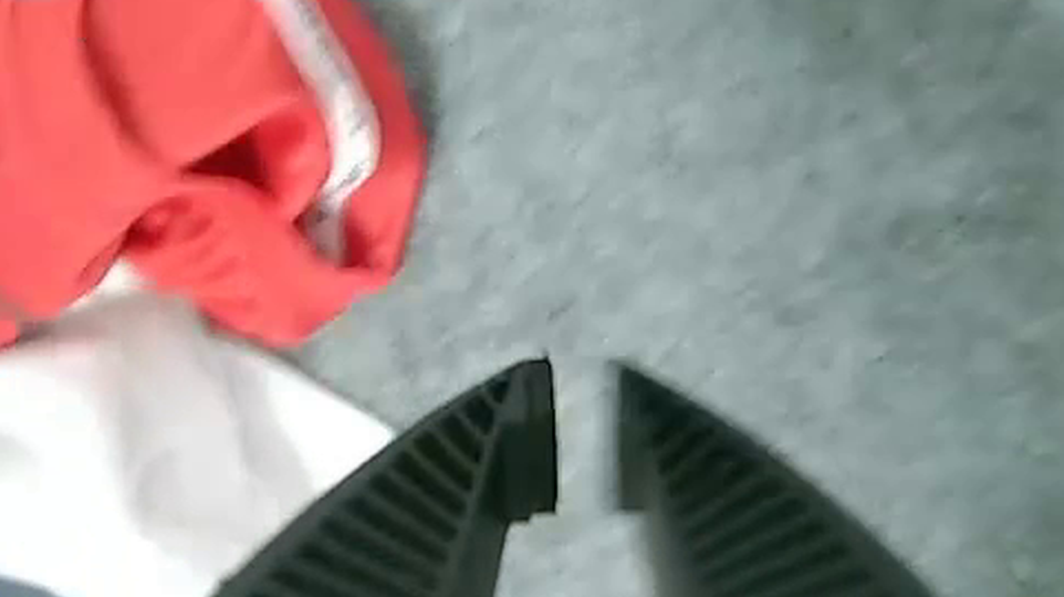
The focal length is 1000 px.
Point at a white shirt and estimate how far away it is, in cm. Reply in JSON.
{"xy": [120, 458], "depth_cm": 23.0}
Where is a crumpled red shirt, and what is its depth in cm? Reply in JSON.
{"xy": [155, 105], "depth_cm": 22.0}
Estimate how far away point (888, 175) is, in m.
0.257
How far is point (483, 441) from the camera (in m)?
0.113
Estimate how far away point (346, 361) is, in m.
0.274
